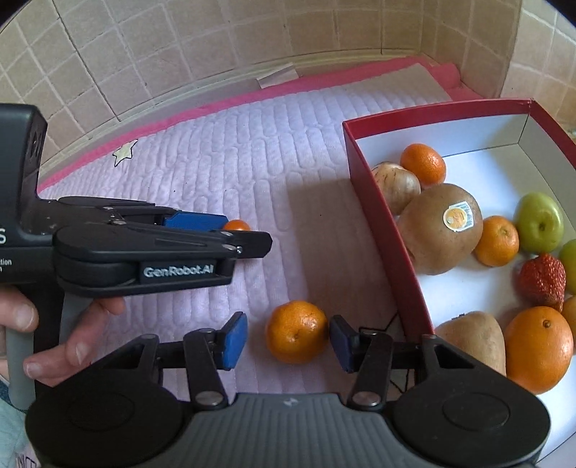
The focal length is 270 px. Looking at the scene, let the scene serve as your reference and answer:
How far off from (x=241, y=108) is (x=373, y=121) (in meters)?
0.199

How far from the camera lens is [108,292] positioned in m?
0.084

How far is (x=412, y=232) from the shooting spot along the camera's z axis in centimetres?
15.7

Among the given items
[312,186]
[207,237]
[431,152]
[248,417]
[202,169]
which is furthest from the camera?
[202,169]

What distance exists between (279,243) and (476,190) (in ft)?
0.607

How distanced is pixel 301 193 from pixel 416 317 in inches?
5.78

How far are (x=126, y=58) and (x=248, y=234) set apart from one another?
35.5cm

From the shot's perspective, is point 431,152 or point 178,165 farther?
point 178,165

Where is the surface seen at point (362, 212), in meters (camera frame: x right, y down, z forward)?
(0.061, -0.035, 0.217)

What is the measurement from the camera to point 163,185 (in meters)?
0.267

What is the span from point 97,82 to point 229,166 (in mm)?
293

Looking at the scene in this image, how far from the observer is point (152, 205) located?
0.184m

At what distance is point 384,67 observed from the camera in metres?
0.299

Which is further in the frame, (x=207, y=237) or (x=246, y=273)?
(x=246, y=273)

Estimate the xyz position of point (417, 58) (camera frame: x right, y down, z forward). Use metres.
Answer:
(0.189, -0.292, 0.287)

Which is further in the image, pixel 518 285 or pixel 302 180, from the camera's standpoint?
pixel 302 180

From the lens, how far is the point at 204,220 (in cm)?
20.7

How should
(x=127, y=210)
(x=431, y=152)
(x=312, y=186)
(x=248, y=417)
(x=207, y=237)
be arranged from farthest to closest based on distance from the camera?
(x=312, y=186), (x=431, y=152), (x=127, y=210), (x=207, y=237), (x=248, y=417)

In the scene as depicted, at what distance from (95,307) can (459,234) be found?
21.5cm

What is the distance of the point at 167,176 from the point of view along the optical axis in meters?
0.274

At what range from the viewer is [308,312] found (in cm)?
14.1

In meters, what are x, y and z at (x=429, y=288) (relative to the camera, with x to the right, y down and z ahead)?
(0.101, 0.024, 0.175)

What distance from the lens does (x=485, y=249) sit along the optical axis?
0.158 meters
